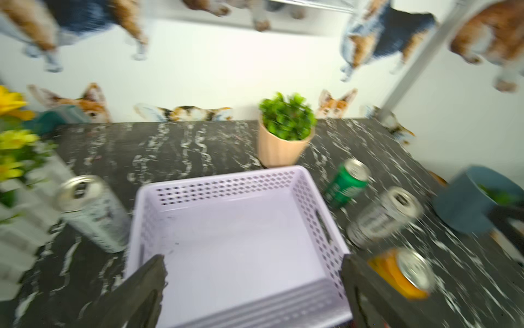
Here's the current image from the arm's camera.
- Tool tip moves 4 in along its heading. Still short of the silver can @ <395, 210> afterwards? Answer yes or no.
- Yes
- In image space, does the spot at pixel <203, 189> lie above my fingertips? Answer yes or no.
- Yes.
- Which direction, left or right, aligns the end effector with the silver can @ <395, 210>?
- For the silver can @ <395, 210>, it's right.
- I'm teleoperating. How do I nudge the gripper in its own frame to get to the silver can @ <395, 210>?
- It's 9.4 in right, 4.9 in down and 7.1 in forward.
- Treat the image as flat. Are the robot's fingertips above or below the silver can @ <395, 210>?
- The robot's fingertips appear below the silver can @ <395, 210> in the image.
